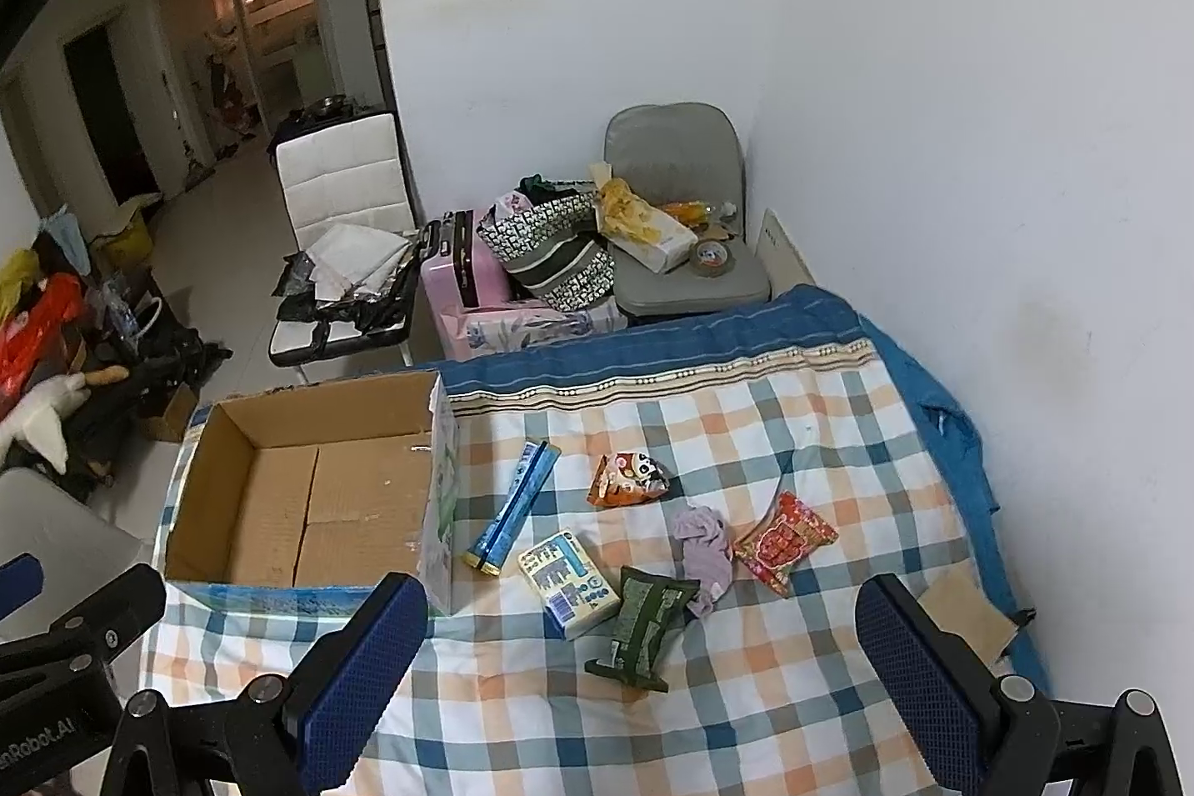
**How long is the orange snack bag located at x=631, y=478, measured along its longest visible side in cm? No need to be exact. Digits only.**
8

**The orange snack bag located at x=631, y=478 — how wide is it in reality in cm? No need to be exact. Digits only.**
6

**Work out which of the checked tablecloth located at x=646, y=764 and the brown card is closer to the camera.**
checked tablecloth

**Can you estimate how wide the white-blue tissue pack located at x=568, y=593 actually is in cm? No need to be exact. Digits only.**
6

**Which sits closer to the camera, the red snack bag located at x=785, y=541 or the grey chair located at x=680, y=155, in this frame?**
red snack bag

